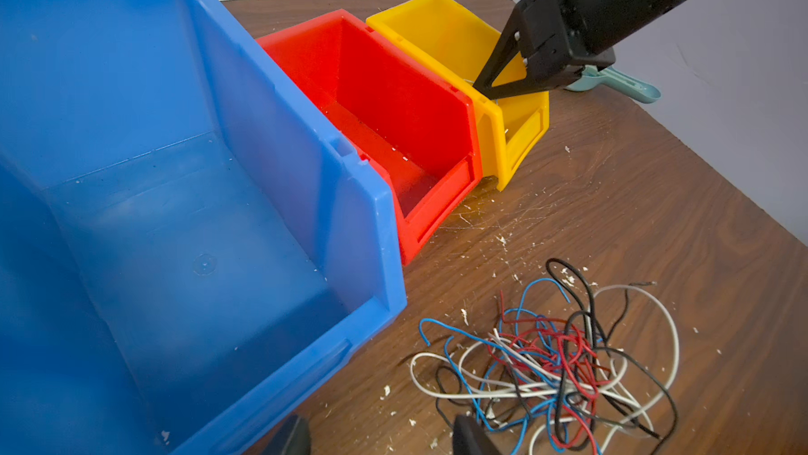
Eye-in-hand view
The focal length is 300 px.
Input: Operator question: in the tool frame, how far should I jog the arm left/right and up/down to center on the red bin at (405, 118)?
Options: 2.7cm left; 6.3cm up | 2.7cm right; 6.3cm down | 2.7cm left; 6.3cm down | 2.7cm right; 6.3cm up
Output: 2.7cm right; 6.3cm up
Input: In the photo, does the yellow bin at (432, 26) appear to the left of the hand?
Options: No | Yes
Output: No
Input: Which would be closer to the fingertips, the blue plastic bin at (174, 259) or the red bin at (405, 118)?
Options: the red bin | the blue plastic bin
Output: the blue plastic bin
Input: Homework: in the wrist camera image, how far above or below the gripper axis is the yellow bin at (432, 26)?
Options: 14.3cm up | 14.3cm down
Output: 14.3cm up
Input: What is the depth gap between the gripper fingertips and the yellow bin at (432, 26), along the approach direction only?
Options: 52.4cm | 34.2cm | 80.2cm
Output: 34.2cm
